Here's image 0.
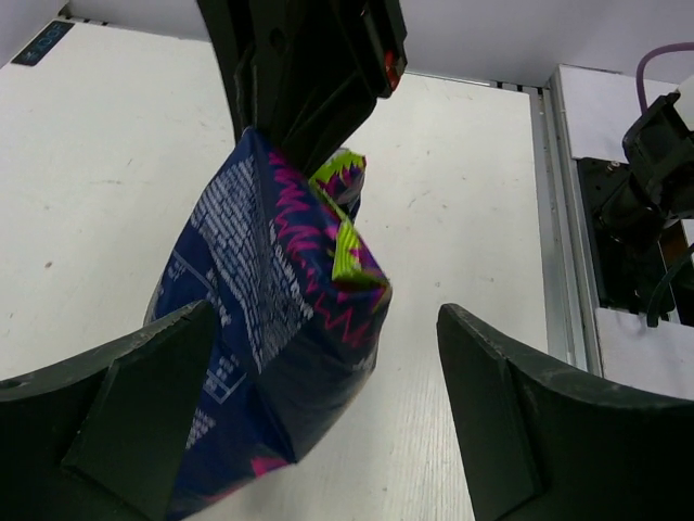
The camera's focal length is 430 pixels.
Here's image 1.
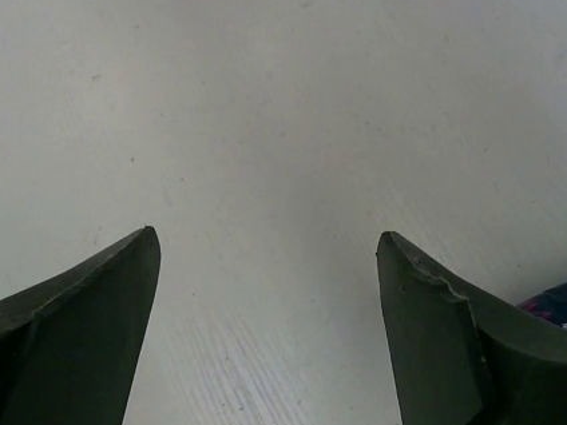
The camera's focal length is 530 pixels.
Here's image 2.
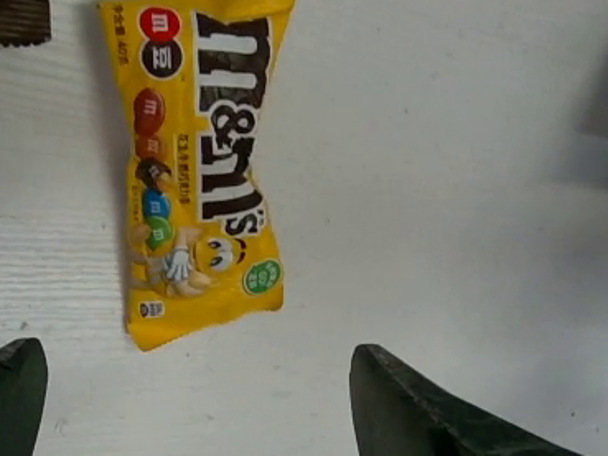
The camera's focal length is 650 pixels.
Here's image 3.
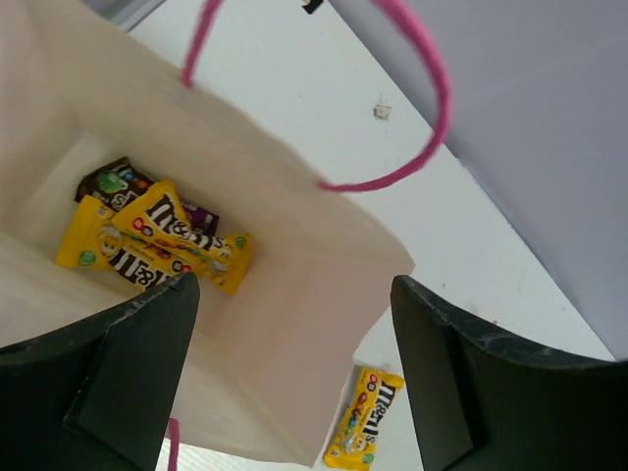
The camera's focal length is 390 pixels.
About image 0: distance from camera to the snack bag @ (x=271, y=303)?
Maybe 147 millimeters.
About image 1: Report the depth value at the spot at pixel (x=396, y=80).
315 millimeters, roughly.
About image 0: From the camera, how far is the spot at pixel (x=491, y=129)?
541 millimeters, roughly.
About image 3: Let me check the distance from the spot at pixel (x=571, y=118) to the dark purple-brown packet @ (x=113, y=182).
The distance is about 505 millimeters.
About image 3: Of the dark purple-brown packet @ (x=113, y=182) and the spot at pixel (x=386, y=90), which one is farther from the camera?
The farther one is the spot at pixel (x=386, y=90).
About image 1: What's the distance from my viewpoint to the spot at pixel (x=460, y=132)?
Approximately 303 millimeters.
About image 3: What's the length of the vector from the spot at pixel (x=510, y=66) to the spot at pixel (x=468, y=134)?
It's about 127 millimeters.
